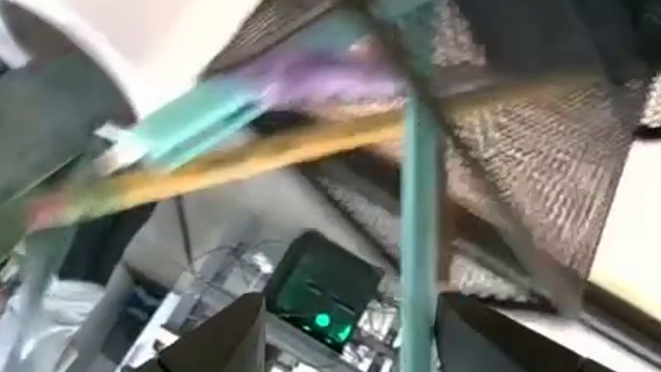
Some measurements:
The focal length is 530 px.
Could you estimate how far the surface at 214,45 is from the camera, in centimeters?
27.0 centimeters
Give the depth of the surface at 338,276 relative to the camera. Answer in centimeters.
275.0 centimeters
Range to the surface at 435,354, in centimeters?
10.4 centimeters
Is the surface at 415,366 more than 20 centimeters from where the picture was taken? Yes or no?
No
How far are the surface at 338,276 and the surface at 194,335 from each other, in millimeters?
2707 millimeters
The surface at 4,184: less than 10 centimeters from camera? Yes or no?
No
